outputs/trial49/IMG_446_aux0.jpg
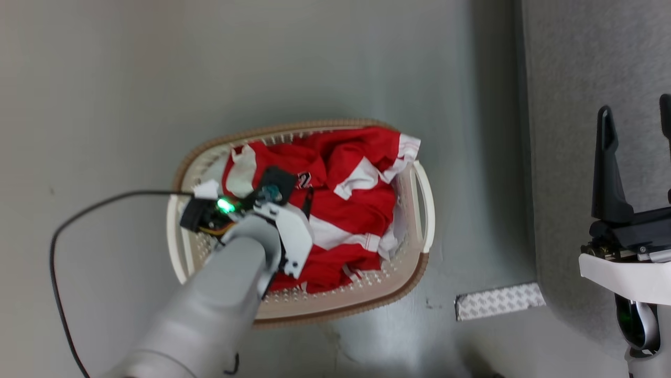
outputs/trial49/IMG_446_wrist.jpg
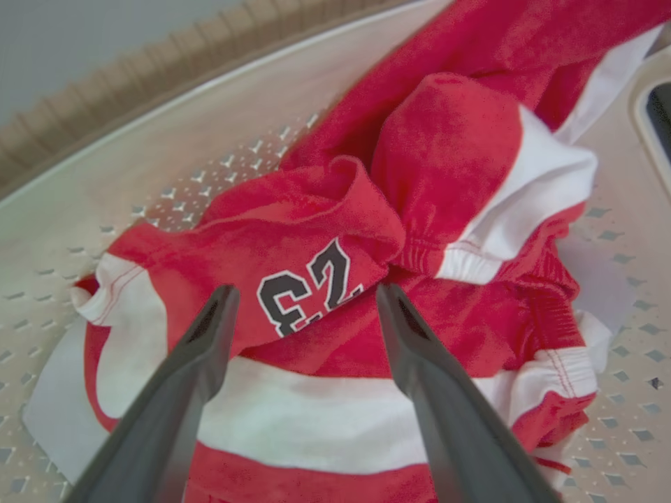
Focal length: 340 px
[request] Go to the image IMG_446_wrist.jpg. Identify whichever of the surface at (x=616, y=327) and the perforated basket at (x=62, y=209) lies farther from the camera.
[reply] the surface at (x=616, y=327)
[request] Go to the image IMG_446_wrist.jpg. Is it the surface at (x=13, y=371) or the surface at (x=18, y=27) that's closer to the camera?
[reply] the surface at (x=13, y=371)
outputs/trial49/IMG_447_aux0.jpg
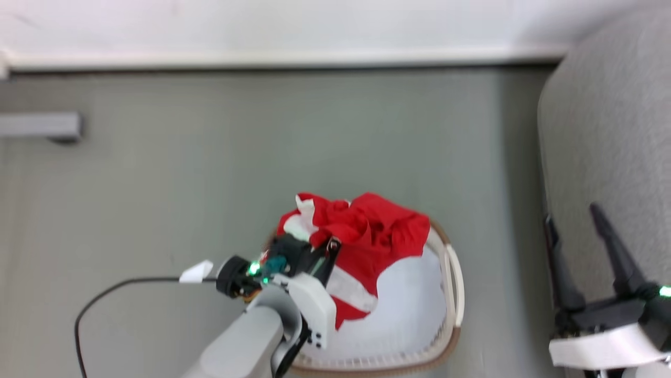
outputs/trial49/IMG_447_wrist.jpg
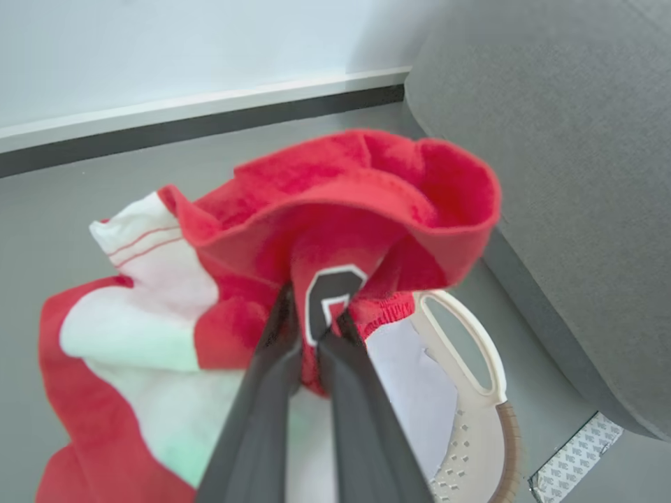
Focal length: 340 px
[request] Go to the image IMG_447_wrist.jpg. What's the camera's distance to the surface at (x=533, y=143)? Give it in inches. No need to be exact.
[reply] roughly 15 inches
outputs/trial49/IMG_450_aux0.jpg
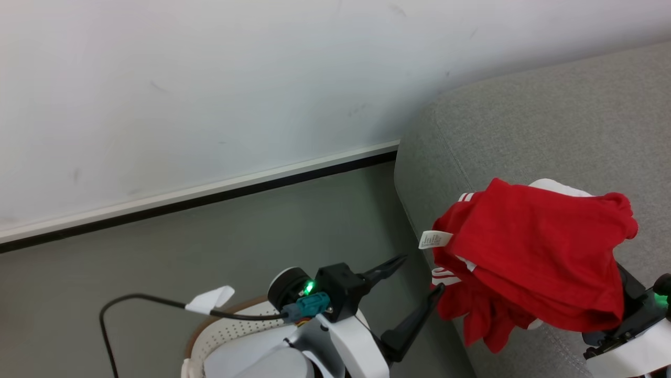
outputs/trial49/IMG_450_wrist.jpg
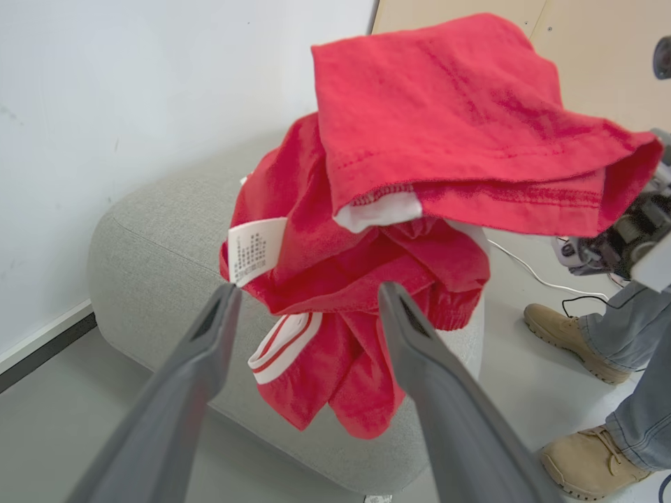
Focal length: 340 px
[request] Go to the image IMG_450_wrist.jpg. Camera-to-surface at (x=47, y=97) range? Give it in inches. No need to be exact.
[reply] roughly 16 inches
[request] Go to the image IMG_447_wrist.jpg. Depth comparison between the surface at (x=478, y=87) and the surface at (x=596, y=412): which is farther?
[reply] the surface at (x=596, y=412)
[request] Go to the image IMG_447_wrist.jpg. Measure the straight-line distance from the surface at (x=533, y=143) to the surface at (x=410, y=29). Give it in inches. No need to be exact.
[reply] roughly 13 inches
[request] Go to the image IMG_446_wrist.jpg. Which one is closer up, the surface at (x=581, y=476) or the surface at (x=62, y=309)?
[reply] the surface at (x=62, y=309)
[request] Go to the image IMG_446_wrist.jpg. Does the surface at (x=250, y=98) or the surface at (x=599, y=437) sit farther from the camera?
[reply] the surface at (x=599, y=437)
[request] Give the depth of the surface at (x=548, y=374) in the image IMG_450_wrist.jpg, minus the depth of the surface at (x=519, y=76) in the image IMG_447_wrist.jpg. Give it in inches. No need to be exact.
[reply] 19 inches
